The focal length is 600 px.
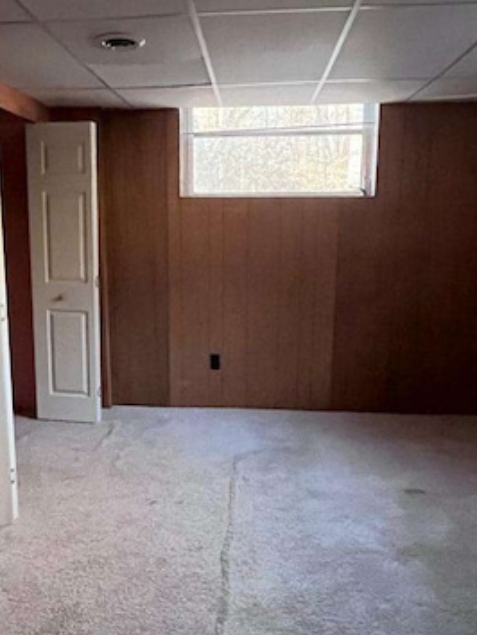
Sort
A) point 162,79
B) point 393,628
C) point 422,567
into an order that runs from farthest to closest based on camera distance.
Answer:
point 162,79 → point 422,567 → point 393,628

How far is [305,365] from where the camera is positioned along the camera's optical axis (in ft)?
15.4

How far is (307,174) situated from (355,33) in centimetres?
189

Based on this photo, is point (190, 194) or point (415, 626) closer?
point (415, 626)

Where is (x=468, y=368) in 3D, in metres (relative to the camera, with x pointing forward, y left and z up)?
(4.64, -1.71, -0.41)

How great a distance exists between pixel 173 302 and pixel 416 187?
1.98 m

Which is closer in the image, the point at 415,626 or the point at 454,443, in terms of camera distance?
the point at 415,626

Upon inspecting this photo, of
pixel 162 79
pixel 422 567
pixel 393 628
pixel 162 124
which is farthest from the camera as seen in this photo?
pixel 162 124

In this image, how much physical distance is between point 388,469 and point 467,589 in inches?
47.5

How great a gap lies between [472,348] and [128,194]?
9.33 ft

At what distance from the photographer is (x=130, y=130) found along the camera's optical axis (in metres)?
4.51

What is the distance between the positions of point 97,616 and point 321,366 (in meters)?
2.94

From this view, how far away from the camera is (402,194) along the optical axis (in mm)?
4529

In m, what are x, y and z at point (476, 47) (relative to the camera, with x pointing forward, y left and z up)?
(3.06, -1.11, 1.27)

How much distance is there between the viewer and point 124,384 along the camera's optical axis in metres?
4.77

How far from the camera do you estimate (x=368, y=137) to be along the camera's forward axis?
4.60m

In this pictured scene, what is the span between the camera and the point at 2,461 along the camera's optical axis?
273 centimetres

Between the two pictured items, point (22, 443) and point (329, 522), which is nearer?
point (329, 522)

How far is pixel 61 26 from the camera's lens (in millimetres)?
2551

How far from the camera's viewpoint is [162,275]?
4654mm

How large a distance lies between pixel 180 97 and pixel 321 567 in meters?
3.04

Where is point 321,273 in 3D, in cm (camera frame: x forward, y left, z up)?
(462, -60, 31)

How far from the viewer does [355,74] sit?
3531 mm
